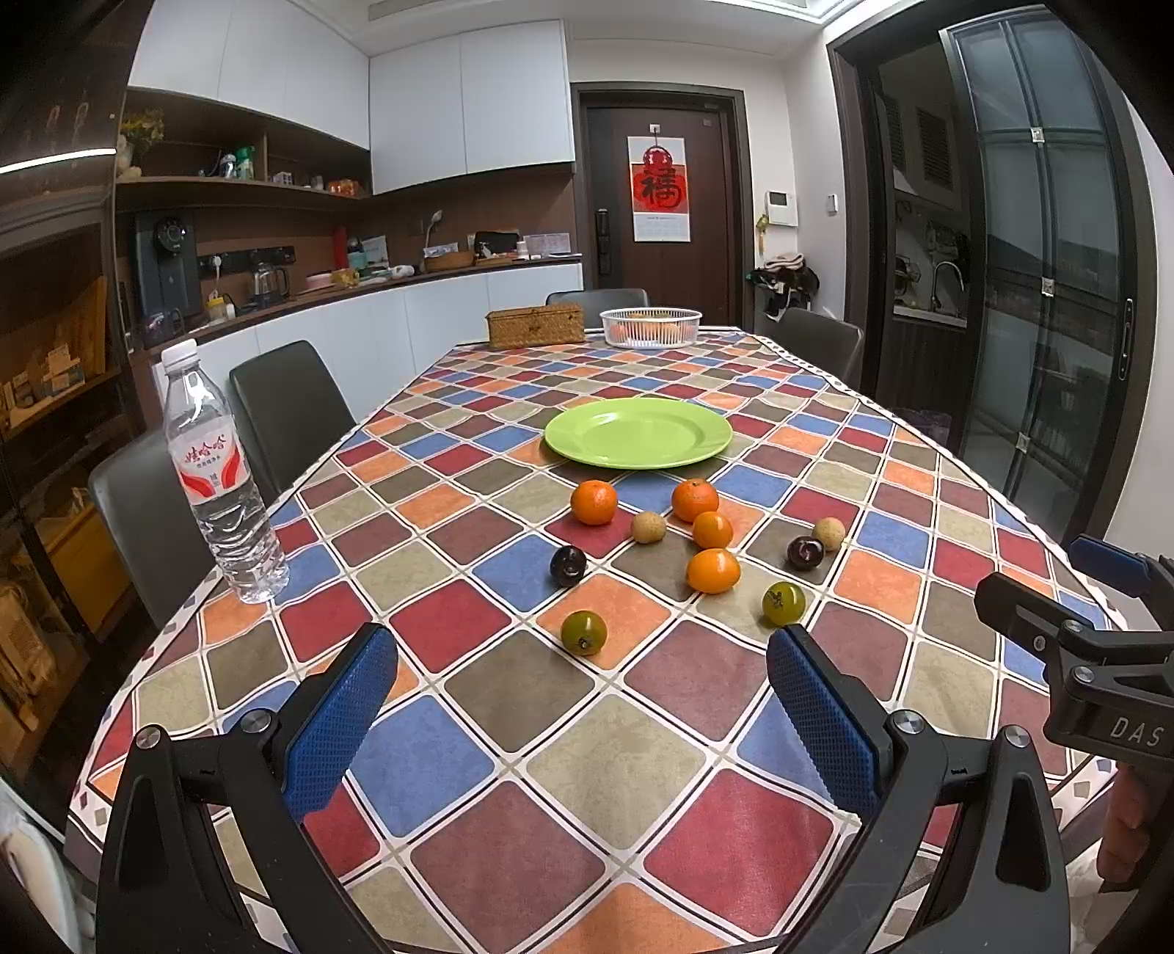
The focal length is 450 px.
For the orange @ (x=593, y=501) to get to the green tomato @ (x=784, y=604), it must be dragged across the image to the right.
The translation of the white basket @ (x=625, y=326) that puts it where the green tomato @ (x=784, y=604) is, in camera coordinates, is 2.3 centimetres to the right, 46.7 centimetres down and 74.4 centimetres back.
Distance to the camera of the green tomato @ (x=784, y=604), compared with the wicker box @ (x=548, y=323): closer.
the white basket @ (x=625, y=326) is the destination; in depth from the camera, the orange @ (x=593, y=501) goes farther
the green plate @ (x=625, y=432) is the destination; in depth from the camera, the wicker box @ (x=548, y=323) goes closer
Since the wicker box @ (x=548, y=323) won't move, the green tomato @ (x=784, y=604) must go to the left in the image to meet it.
